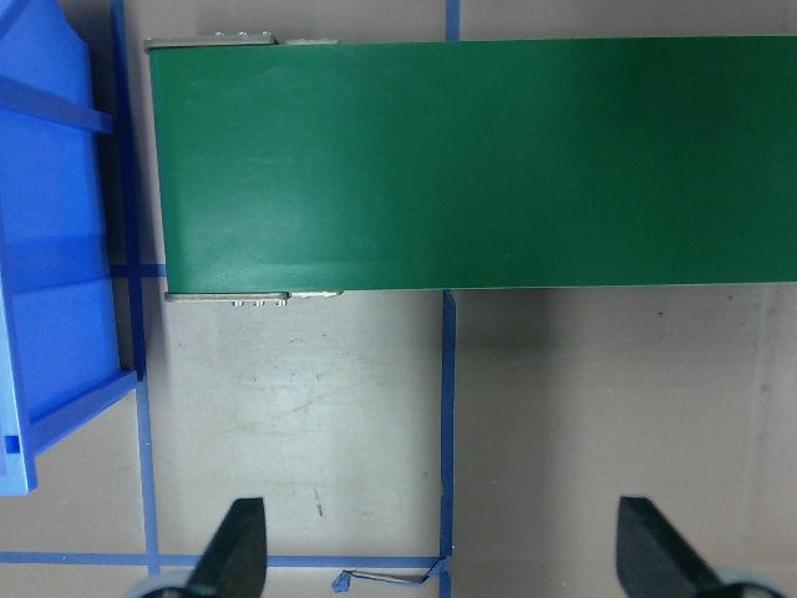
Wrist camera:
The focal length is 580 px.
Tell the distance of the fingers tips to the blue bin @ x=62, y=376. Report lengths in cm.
30.8
